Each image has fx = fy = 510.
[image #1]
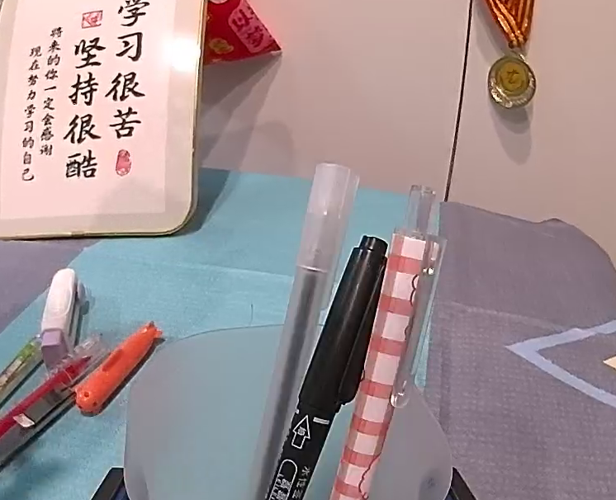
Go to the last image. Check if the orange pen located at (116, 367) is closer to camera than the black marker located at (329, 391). No.
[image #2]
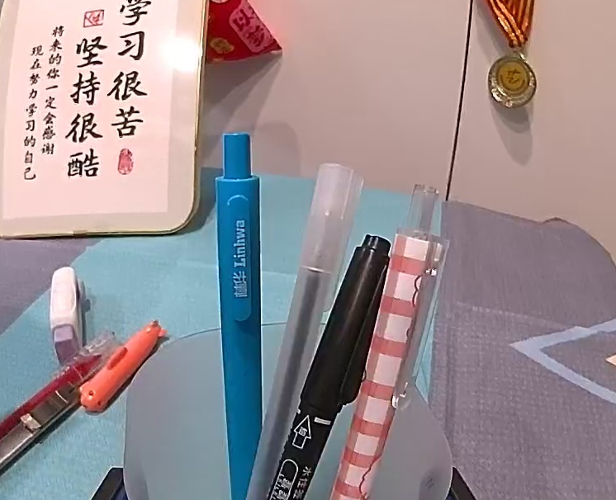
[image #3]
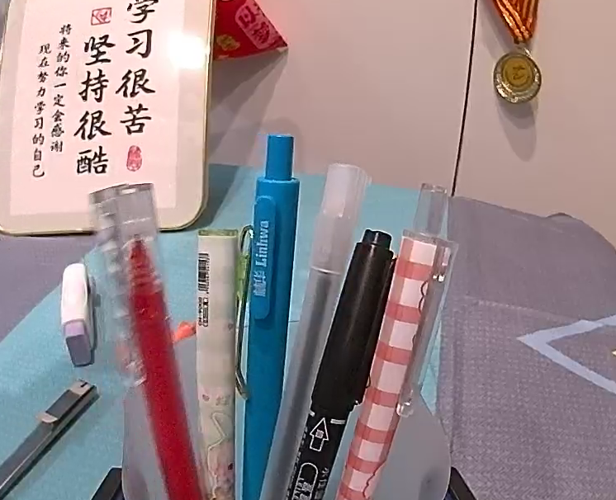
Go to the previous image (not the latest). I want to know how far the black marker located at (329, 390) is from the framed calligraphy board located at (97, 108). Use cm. About 33.8 cm apart.
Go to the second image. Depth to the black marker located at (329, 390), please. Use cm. It's about 12.0 cm away.
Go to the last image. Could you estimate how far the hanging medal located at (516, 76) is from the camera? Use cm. 53.4 cm, roughly.
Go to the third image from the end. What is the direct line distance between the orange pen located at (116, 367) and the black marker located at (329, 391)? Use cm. Roughly 15.6 cm.
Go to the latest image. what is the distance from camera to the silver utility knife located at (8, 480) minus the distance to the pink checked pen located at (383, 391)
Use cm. Roughly 6.5 cm farther from the camera.
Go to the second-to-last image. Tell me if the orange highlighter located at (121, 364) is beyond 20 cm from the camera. Yes.
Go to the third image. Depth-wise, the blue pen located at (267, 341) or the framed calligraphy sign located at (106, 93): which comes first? The blue pen, by the look of it.
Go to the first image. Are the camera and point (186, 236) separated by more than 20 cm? Yes.
